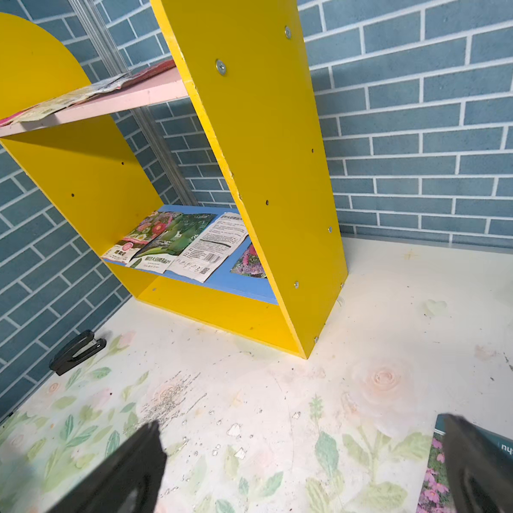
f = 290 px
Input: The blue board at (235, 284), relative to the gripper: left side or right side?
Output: left
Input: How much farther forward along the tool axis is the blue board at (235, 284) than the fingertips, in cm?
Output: 33.7cm
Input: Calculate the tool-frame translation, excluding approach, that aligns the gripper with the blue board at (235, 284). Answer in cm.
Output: 9.8cm left, 14.2cm down
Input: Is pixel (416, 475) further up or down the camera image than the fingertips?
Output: down
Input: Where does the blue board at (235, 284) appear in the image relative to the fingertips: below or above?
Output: above
